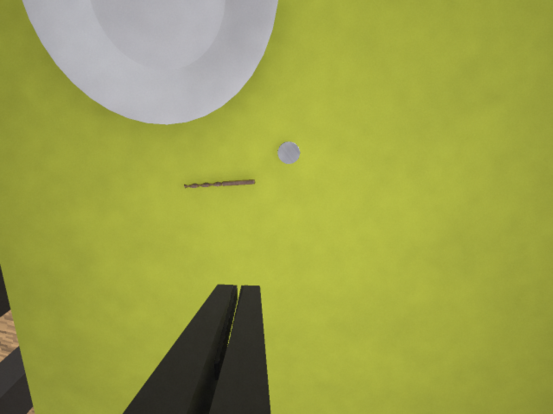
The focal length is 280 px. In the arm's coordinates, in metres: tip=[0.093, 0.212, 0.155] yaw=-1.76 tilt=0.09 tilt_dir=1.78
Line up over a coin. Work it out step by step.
Coin: pixel (289, 153)
Going straight down, the gripper lands at: (282, 163)
Error right in the picture ≈ 0.005 m
Error up in the picture ≈ 0.010 m
Picture right, in the arm's axes = (cos(yaw), sin(yaw)) = (cos(-1.76), sin(-1.76)) = (-0.188, -0.982)
Picture up, in the arm's axes = (-sin(yaw), cos(yaw)) = (0.982, -0.188)
Move = error right × picture right + error up × picture up = 0.005 × (-0.188, -0.982) + 0.010 × (0.982, -0.188) = (0.009, -0.007) m
New position = tip + move = (0.093, 0.212) + (0.009, -0.007) = (0.102, 0.205) m
Distance to move = √(0.009² + (-0.007)²) = 0.011 m
Lined up already (within 0.02 m)? 0.011 < 0.02, so yes
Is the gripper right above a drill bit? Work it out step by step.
Drill bit: pixel (222, 184)
Going straight down, the gripper lands at: (282, 163)
Error right in the picture ≈ -0.049 m
Error up in the picture ≈ -0.019 m
Picture right, in the arm's axes = (cos(yaw), sin(yaw)) = (cos(-1.76), sin(-1.76)) = (-0.188, -0.982)
Picture up, in the arm's axes = (-sin(yaw), cos(yaw)) = (0.982, -0.188)
Move = error right × picture right + error up × picture up = -0.049 × (-0.188, -0.982) + (-0.019) × (0.982, -0.188) = (-0.009, 0.052) m
New position = tip + move = (0.093, 0.212) + (-0.009, 0.052) = (0.084, 0.264) m
Distance to move = √((-0.009)² + 0.052²) = 0.053 m
Lined up (within 0.02 m)? 0.053 ≥ 0.02, so no
